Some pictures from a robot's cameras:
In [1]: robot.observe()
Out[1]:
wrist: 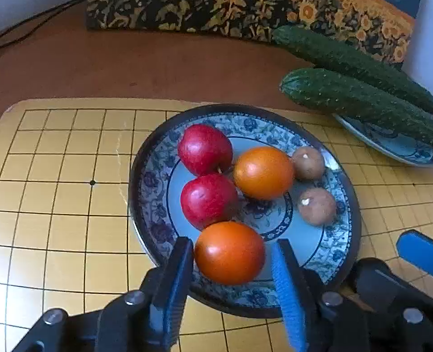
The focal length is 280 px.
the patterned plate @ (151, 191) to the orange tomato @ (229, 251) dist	6.4 centimeters
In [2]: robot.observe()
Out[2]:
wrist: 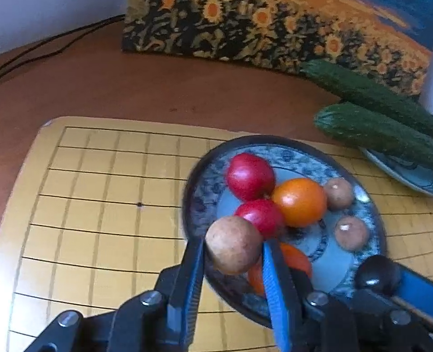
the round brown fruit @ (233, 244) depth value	11.1 centimeters
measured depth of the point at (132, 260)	14.6 centimeters
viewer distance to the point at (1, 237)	13.0 centimeters
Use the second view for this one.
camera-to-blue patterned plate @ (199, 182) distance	17.5 centimeters
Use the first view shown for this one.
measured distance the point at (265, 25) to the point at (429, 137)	23.6 centimeters
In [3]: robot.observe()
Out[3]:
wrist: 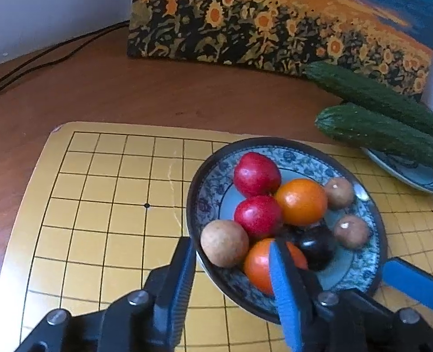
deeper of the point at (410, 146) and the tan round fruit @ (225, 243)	The point at (410, 146)
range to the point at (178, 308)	7.9 centimeters
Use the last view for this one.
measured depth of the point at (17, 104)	22.7 centimeters
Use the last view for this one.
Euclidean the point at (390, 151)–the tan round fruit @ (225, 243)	18.4 centimeters
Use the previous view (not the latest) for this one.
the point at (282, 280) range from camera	8.8 centimeters
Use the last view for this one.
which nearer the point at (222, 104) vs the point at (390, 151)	The point at (390, 151)
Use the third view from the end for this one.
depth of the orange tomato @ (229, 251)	11.3 centimeters
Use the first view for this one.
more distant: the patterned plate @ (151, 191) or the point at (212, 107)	The point at (212, 107)
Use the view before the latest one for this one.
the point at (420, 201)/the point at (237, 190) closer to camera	The point at (237, 190)
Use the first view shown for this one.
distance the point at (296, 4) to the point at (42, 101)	31.5 centimeters
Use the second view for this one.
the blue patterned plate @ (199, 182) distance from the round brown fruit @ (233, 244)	7.0 centimeters
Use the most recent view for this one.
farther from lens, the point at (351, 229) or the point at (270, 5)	The point at (270, 5)
